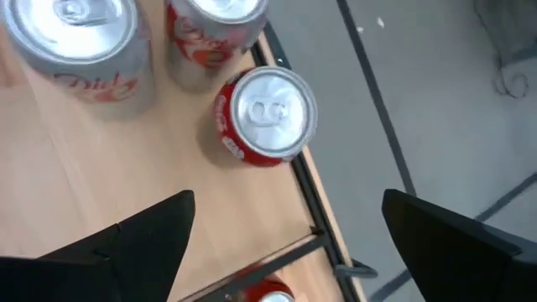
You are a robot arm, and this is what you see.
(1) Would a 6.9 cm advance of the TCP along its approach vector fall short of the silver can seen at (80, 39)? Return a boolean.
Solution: False
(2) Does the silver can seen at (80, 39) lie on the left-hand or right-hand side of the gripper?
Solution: Left
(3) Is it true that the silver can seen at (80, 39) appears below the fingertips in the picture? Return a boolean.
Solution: False
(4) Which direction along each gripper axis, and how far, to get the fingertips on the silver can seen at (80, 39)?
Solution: 10.0 cm to the left, then 6.1 cm up, then 4.5 cm forward
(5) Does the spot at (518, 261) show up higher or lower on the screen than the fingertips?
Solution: Lower
